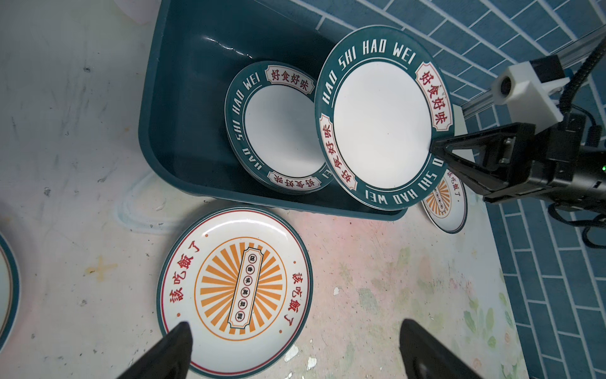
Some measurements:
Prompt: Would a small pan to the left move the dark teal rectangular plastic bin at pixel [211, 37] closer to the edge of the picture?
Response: no

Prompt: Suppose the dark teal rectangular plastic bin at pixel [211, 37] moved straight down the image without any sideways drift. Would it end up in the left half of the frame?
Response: yes

